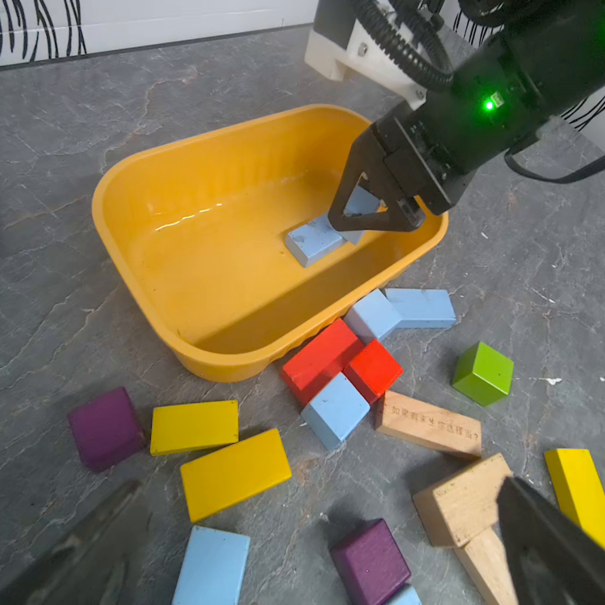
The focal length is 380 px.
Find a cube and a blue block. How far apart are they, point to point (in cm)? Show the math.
Cube: pixel (107, 432), depth ~ 20.0 cm
Blue block: pixel (215, 558), depth ~ 18.4 cm
Gap across the image ~ 8.1 cm
Depth gap = 20.0 - 18.4 = 1.6 cm
Straight-line distance = sqrt(gap across the image**2 + depth gap**2) = sqrt(8.1**2 + 1.6**2) = 8.3 cm
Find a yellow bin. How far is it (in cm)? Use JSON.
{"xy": [200, 203], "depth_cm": 31.8}
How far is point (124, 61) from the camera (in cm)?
40.7
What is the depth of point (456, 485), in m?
0.231
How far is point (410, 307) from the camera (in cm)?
31.2
